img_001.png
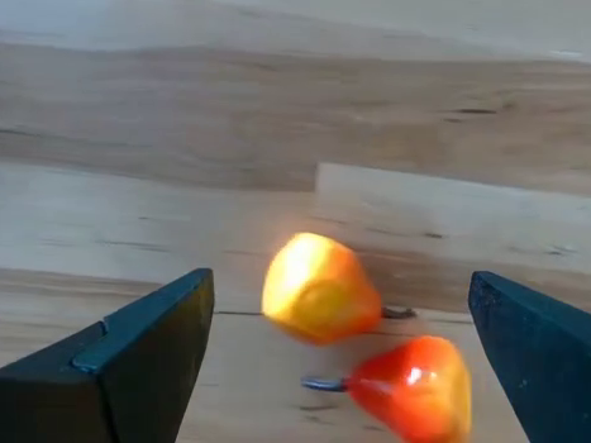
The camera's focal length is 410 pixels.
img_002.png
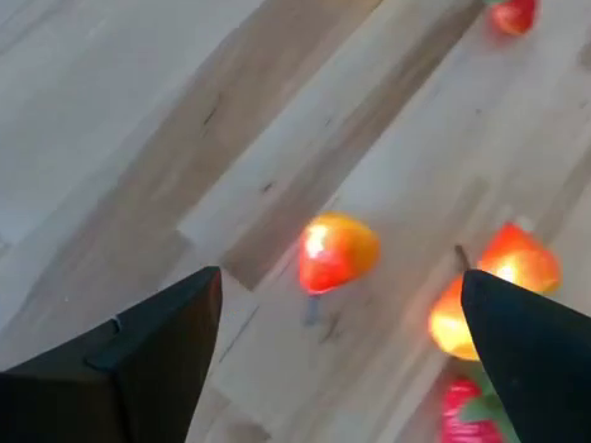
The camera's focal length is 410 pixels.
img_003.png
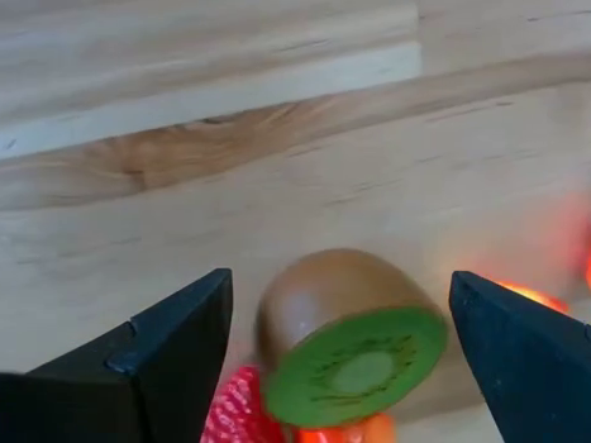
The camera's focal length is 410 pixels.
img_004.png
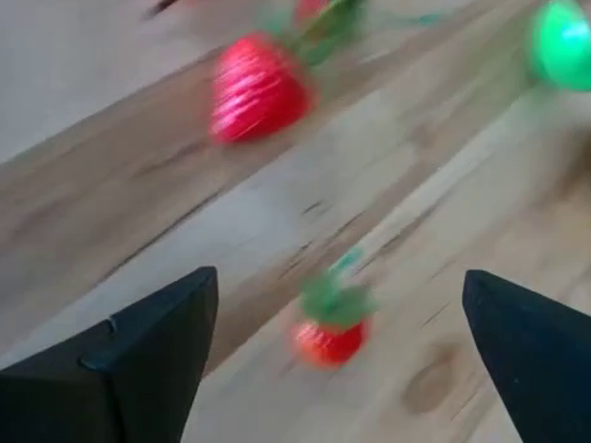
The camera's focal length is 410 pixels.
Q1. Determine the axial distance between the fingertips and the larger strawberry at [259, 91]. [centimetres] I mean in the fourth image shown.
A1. approximately 3.4 cm

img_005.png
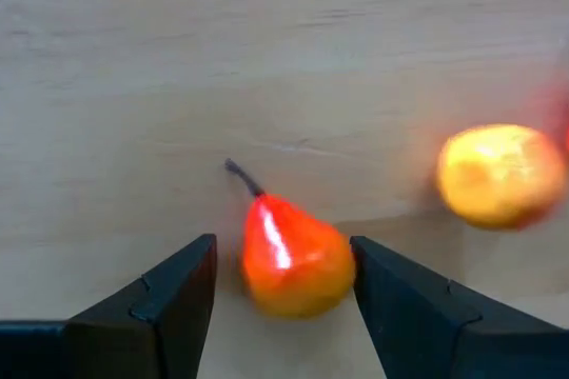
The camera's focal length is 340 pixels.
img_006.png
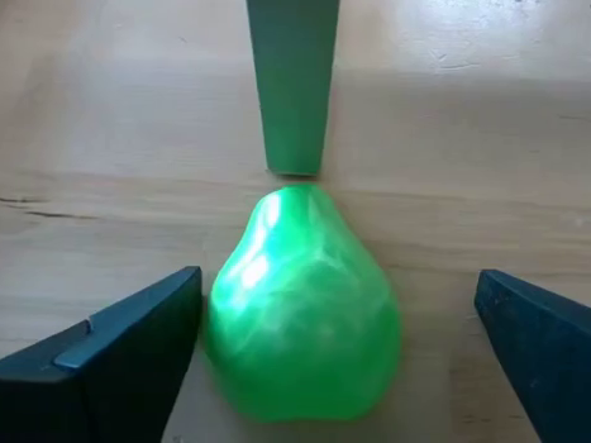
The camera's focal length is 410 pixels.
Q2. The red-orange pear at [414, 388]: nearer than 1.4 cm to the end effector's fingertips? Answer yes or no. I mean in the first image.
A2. no

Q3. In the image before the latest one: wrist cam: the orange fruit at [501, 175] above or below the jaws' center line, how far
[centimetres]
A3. 2.9 cm up

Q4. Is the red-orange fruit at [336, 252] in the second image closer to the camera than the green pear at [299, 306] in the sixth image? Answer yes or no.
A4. no

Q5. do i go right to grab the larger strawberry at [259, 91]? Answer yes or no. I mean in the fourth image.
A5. no

